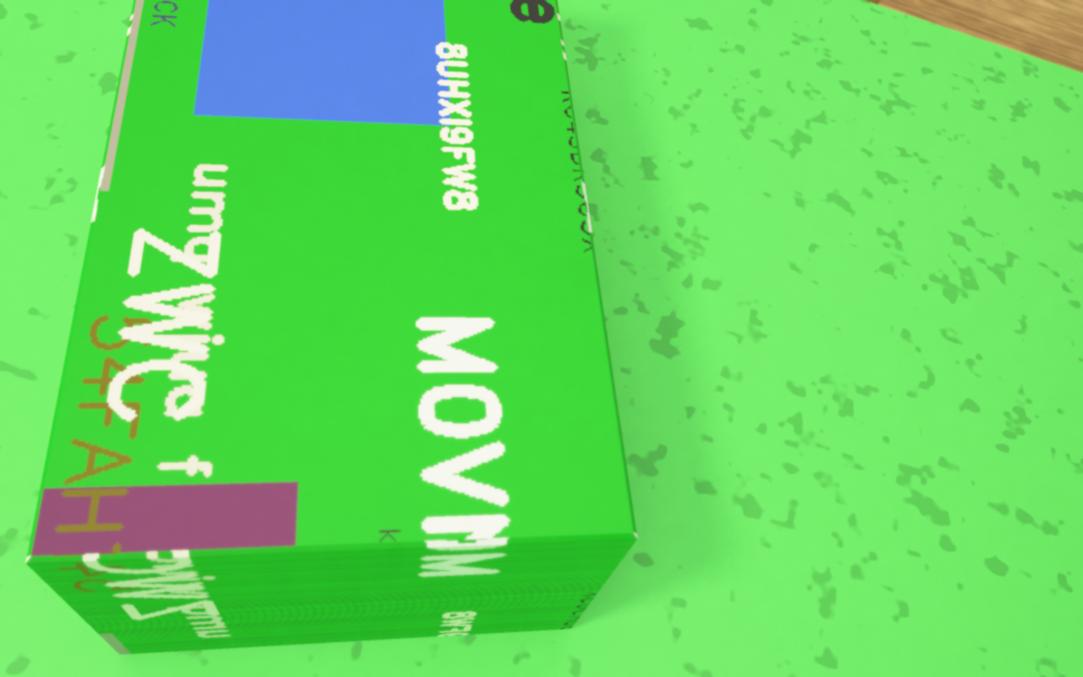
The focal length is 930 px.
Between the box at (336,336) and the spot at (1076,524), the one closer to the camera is the box at (336,336).
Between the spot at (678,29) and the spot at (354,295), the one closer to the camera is the spot at (354,295).
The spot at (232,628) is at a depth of 175 millimetres.
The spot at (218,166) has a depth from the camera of 175 millimetres.
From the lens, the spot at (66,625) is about 186 millimetres away.
